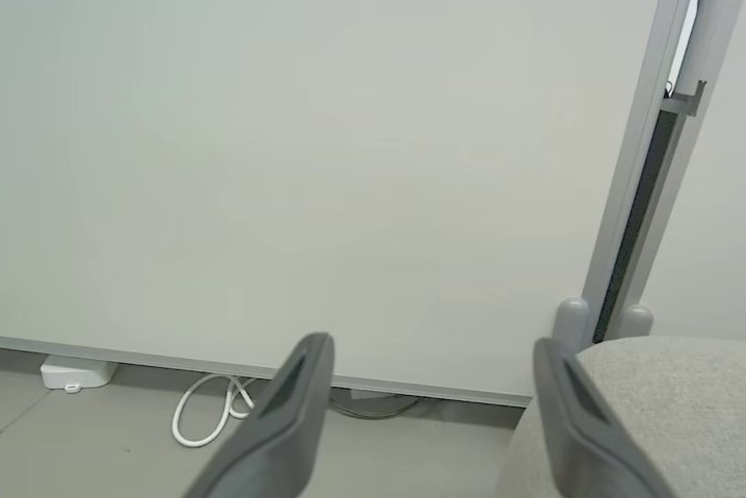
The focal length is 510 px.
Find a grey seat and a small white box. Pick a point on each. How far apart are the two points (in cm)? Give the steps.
Grey seat: pixel (744, 415), depth ≈ 27.4 cm
Small white box: pixel (70, 373), depth ≈ 74.8 cm
Gap across the image ≈ 71.6 cm
Depth gap = 74.8 - 27.4 = 47.4 cm
Total distance = √(gap across the image² + depth gap²) = √(71.6² + 47.4²) = 85.9 cm
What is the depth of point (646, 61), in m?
0.497
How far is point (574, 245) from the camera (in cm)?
59.9
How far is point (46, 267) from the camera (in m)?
0.659
